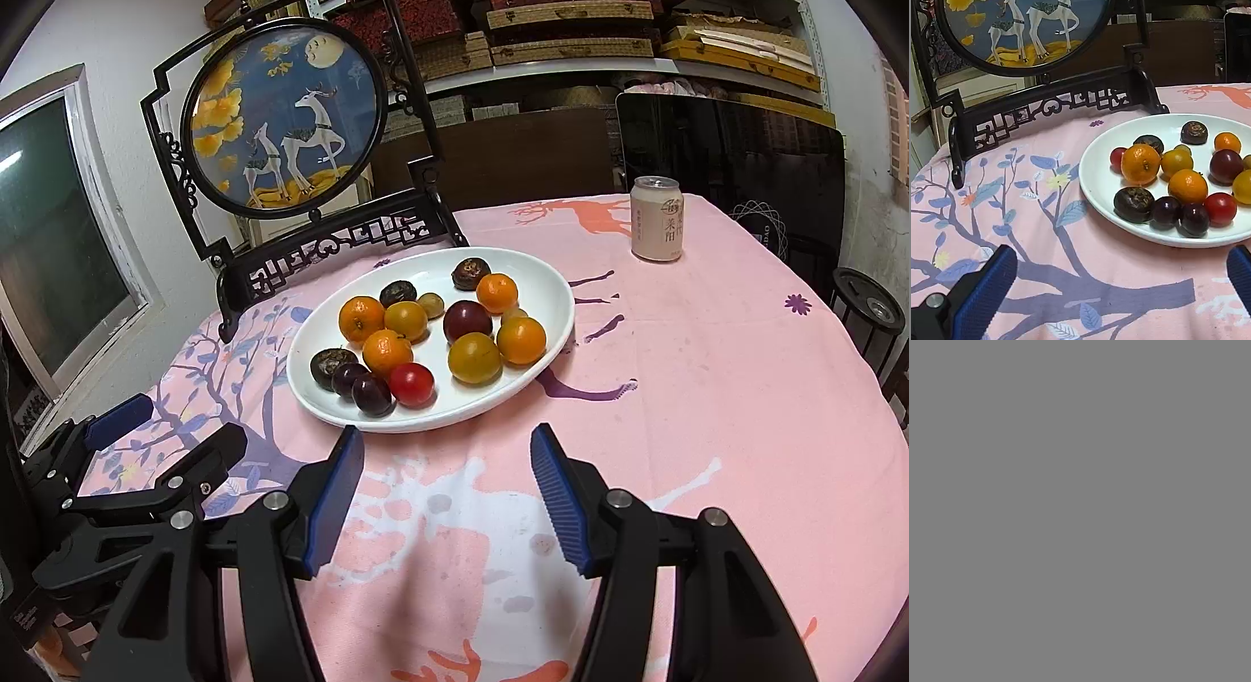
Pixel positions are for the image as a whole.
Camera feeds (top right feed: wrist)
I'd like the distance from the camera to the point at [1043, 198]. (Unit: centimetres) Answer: 31.8 centimetres or so.
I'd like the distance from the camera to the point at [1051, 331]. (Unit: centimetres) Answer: 17.5 centimetres or so.
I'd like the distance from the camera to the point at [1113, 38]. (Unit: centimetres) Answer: 104.6 centimetres or so.
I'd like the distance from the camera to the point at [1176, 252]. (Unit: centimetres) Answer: 21.5 centimetres or so.
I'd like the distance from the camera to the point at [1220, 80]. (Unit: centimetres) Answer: 103.6 centimetres or so.
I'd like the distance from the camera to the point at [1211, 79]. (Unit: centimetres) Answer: 104.3 centimetres or so.
